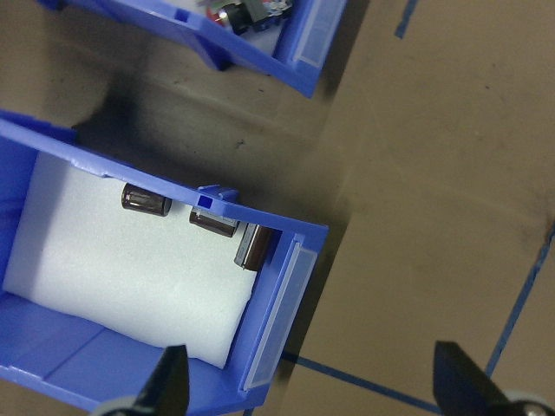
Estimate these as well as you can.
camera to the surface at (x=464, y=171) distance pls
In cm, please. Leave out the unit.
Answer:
43.8
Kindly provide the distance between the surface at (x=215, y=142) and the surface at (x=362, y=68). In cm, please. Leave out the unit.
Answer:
17.9
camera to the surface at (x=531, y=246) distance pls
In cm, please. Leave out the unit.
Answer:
44.3
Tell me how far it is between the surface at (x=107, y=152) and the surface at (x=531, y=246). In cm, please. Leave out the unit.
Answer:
48.2
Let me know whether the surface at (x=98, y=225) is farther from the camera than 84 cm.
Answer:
no
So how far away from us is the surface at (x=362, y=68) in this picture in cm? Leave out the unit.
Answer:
43.2
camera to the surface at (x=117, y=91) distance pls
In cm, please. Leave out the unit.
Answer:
44.0
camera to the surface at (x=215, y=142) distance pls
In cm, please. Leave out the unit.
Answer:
44.2
